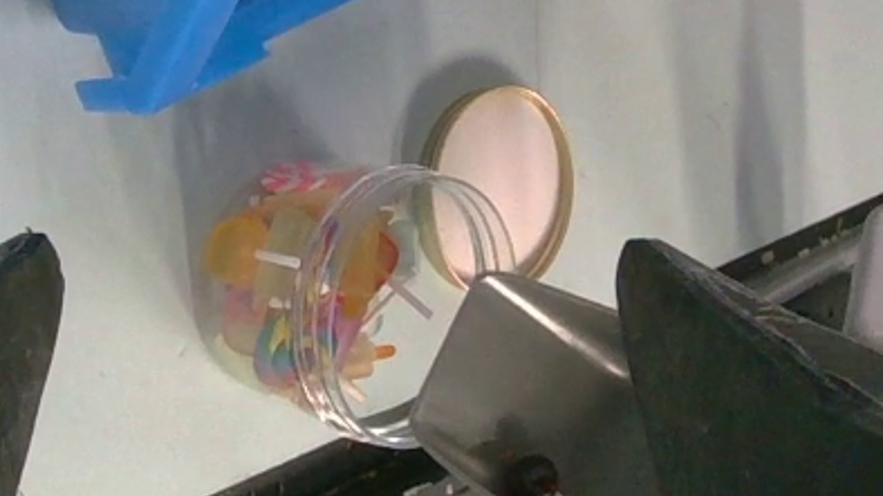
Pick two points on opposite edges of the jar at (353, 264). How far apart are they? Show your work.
True span ≈ 7.7 cm
Opposite edges: (284, 396), (405, 166)
Span in the image = √((405 - 284)² + (396 - 166)²) = 260 px
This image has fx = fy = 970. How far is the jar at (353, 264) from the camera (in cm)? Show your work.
Depth = focal length × true span / span in the image = 970 × 7.7 / 260 = 28.7 cm
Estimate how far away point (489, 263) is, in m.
0.324
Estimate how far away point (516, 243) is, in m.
0.403
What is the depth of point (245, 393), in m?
0.322
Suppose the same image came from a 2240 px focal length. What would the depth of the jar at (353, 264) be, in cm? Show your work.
Depth = focal length × true span / span in the image = 2240 × 7.7 / 260 = 66.3 cm
